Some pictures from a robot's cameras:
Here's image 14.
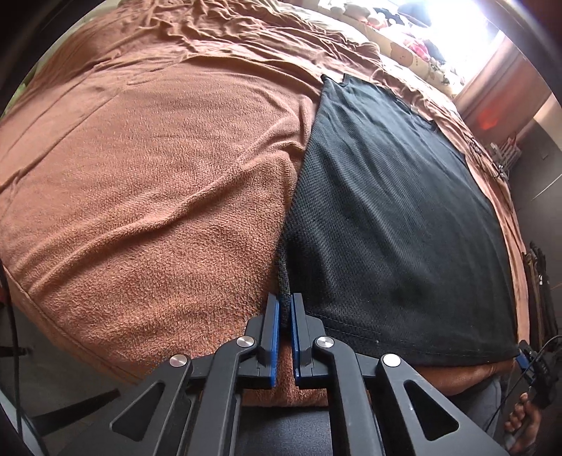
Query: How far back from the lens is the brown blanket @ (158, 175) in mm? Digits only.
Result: 130
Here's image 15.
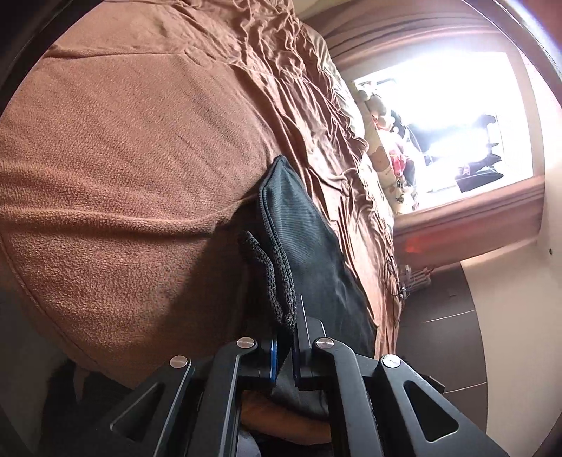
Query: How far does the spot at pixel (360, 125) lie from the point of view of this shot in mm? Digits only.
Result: 1010
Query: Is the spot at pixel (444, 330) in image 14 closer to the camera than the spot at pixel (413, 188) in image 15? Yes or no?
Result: yes
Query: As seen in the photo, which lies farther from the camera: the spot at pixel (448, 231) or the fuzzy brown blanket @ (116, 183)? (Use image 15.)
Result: spot at pixel (448, 231)
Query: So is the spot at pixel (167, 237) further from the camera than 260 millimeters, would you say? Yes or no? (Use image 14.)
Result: no
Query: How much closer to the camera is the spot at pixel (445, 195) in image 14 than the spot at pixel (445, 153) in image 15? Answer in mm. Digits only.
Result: 1254
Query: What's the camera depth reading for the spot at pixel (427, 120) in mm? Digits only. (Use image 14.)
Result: 422
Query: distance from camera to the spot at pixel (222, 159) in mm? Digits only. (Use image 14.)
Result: 152
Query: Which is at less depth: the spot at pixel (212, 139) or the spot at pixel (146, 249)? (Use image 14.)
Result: spot at pixel (146, 249)
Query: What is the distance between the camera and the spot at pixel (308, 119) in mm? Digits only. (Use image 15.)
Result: 519
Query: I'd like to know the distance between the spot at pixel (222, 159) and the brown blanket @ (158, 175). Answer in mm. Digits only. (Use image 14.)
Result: 50
